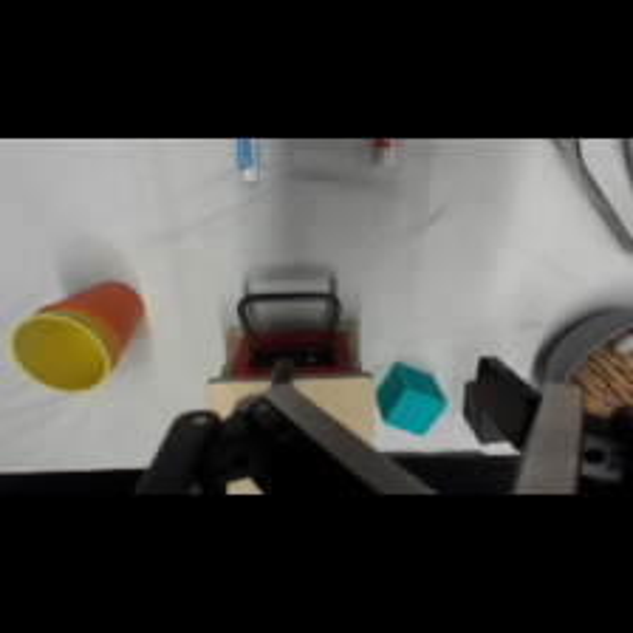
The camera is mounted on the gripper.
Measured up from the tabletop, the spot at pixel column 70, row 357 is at 71 millimeters.
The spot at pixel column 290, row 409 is 288 millimeters above the tabletop.
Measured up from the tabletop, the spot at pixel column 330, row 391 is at 108 millimeters.
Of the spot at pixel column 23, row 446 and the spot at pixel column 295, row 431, the spot at pixel column 23, row 446 is lower.
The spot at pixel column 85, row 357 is 63 millimeters above the tabletop.
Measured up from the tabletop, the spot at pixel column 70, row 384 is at 98 millimeters.
